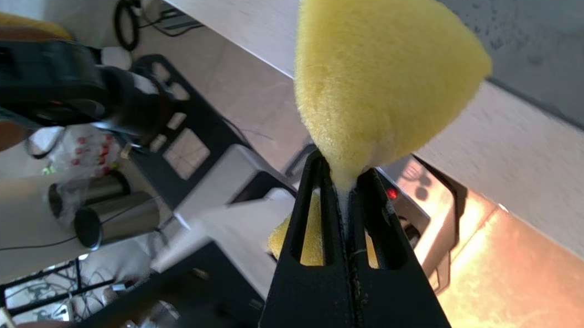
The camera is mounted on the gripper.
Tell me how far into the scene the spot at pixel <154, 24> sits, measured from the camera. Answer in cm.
About 169.2 cm
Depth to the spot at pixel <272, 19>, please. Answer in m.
About 0.449 m
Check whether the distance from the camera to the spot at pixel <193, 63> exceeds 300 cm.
No
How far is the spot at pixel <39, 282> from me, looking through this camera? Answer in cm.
About 222.7 cm
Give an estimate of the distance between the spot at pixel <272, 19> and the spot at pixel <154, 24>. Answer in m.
About 1.468 m
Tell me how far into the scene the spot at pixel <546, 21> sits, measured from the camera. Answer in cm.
About 50.1 cm
